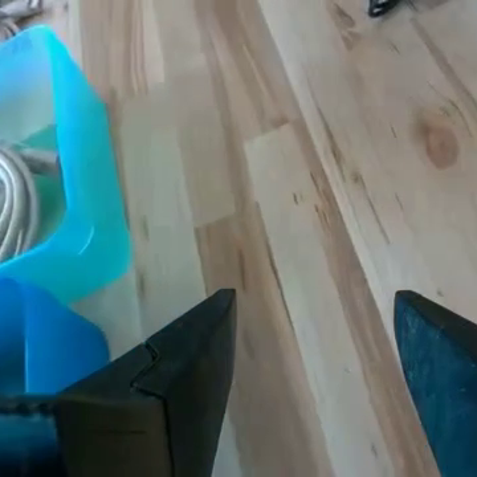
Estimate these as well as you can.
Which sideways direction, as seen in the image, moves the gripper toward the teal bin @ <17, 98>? left
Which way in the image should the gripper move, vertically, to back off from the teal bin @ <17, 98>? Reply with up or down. down
